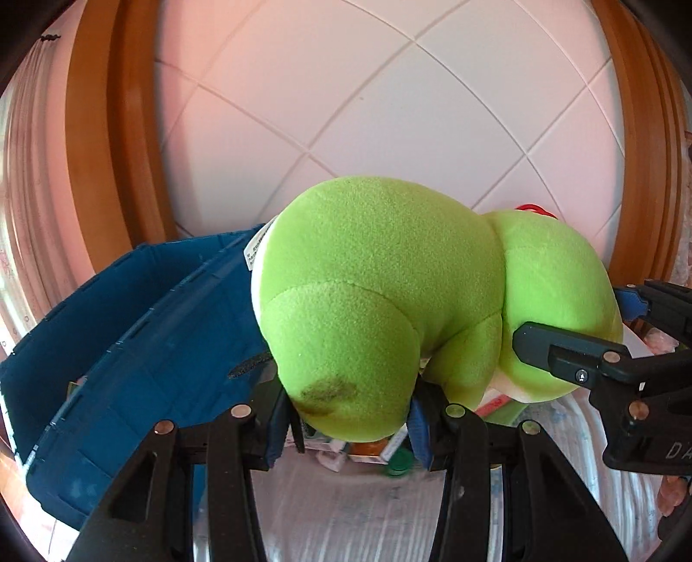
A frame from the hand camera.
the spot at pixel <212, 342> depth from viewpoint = 12.6 inches
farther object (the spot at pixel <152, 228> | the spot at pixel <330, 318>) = The spot at pixel <152, 228>
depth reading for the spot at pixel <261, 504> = 11.6 inches
